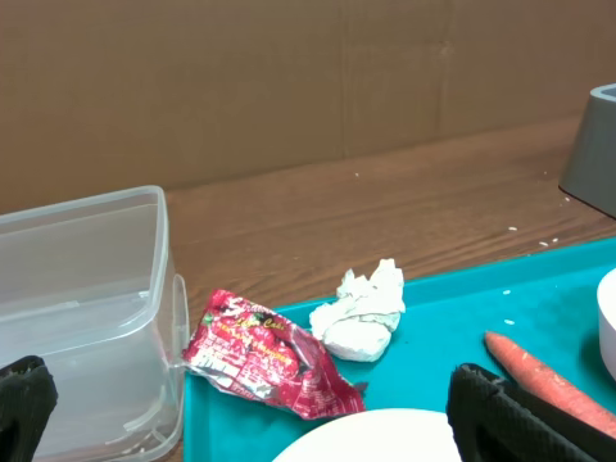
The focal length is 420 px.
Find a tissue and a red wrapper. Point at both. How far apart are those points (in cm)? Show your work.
Tissue: pixel (354, 322), depth ~ 28.9 cm
Red wrapper: pixel (254, 353), depth ~ 28.8 cm
Offset across the image ~ 7.3 cm
Depth offset = 28.9 - 28.8 = 0.1 cm
Distance = sqrt(offset across the image**2 + depth offset**2) = sqrt(7.3**2 + 0.1**2) = 7.3 cm
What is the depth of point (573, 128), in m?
0.590
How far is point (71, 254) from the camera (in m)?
0.387
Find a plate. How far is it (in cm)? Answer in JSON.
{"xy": [399, 435], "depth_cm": 22.8}
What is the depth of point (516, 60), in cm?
58.3
